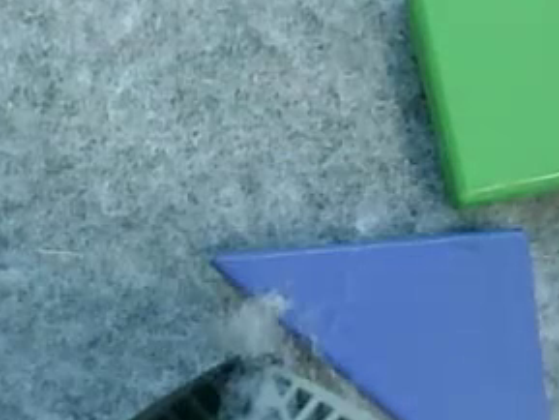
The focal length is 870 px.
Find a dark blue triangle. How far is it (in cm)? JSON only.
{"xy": [424, 318], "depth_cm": 12.7}
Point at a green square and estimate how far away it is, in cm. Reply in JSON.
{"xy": [540, 51], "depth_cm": 13.0}
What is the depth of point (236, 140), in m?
0.142
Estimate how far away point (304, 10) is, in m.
0.143
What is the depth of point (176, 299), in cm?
14.0
